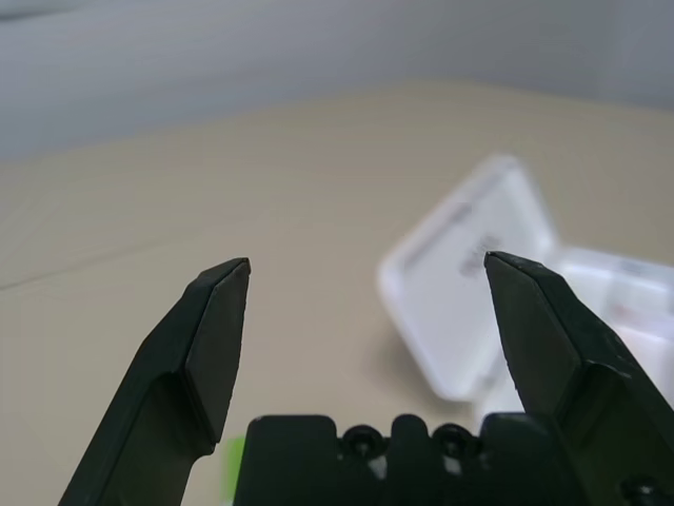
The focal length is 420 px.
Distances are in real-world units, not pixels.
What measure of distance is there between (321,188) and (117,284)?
0.861 ft

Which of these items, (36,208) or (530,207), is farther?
(36,208)

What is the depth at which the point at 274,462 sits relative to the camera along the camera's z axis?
60 millimetres

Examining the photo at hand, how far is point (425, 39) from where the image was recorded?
92.4cm

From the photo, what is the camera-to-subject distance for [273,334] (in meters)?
0.290

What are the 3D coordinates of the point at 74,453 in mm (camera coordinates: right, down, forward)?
(-138, 104, 217)

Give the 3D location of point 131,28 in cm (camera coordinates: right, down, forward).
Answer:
(-40.9, -45.0, 81.6)

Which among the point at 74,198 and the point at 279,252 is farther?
the point at 74,198

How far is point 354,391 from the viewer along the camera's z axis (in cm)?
24.0

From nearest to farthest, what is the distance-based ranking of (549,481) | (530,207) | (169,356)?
1. (549,481)
2. (169,356)
3. (530,207)

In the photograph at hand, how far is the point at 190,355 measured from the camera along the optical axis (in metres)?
0.081

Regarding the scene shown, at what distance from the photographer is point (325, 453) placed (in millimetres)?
61

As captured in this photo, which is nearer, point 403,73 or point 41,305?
point 41,305

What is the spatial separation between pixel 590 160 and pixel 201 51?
0.751 m

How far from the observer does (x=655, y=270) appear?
0.323 m

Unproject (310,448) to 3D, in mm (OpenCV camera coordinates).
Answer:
(-4, 29, 62)

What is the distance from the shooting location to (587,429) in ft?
0.258

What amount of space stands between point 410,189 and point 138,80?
678mm

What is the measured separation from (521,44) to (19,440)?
112.5 centimetres

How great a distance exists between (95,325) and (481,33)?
0.981 meters

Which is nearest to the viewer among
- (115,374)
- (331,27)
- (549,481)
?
(549,481)

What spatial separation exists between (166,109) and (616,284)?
0.886 m

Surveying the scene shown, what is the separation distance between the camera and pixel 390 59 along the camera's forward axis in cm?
93.1
